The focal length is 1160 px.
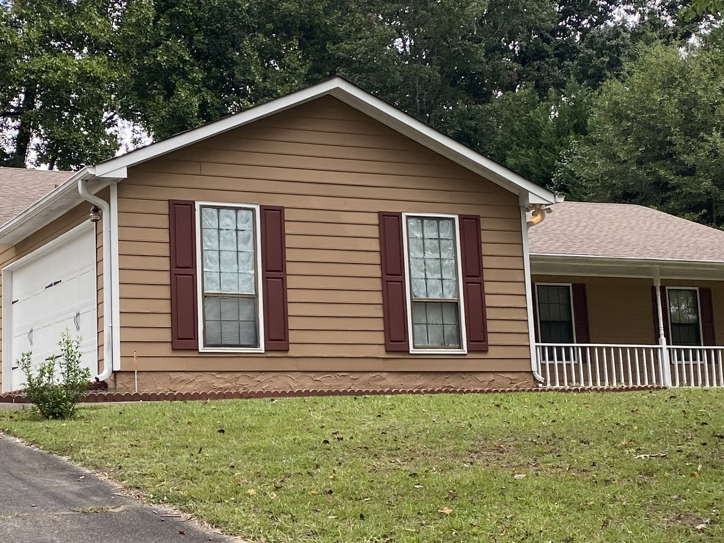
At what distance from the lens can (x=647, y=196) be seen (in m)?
31.7

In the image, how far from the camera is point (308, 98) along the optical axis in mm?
15739

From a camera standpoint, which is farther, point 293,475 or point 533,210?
point 533,210

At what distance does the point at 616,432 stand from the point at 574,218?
1246 cm

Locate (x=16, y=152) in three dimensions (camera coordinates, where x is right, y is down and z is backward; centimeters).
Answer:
(-1021, -353, -3316)

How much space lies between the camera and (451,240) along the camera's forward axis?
16.8 metres

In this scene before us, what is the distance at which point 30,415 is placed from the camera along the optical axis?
1201cm

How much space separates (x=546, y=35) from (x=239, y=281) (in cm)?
2846

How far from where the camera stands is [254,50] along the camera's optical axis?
34.9 meters

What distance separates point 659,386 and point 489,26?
19.9 meters

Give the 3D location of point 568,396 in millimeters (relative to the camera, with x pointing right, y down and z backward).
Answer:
(2587, 1590, -15332)

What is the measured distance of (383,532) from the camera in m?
7.10

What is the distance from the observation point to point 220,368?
14.9 metres

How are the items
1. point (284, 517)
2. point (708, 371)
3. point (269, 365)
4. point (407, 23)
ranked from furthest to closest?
point (407, 23) → point (708, 371) → point (269, 365) → point (284, 517)

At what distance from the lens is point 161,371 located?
47.4ft

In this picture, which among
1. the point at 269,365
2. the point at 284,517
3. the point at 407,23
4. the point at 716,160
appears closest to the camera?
the point at 284,517

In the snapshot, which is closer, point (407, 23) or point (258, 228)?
point (258, 228)

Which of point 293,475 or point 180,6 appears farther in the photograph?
point 180,6

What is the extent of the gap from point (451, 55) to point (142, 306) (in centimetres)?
2417

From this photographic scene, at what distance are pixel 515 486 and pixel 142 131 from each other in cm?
2839

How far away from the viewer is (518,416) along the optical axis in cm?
1204

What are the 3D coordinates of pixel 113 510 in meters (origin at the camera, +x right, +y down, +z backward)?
(-1.63, 1.57, -7.46)

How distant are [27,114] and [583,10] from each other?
21.1 m
